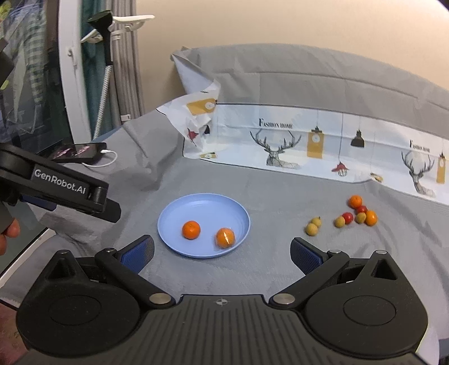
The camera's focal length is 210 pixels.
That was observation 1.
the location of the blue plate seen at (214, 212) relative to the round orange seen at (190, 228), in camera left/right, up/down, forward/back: 4 cm to the right, 3 cm up and 7 cm forward
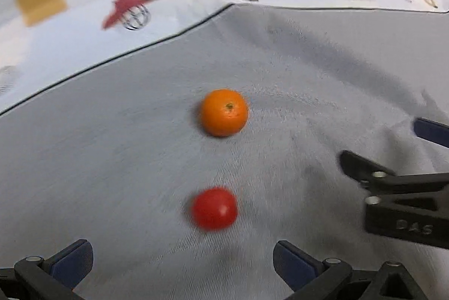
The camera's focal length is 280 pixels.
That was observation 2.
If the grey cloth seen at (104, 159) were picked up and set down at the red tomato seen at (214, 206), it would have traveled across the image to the right.
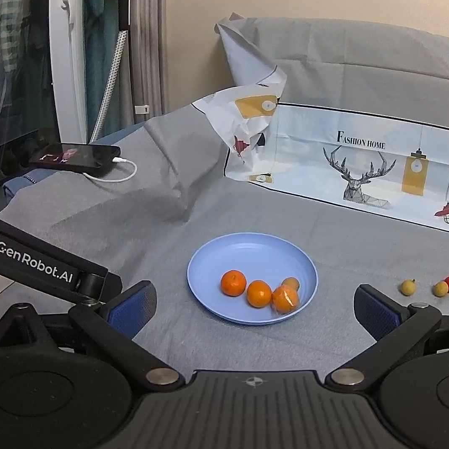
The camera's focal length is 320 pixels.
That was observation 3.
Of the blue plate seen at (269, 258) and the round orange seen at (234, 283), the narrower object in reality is the round orange.
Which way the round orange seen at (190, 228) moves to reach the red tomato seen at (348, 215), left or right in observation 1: right.
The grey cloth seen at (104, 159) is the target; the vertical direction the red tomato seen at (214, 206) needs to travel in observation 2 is up.
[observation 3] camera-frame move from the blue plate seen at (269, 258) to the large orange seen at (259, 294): 2 cm to the left, 4 cm down and 10 cm back
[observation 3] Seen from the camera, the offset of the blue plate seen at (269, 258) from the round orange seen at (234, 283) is 5 cm to the right, 2 cm up and 8 cm forward.
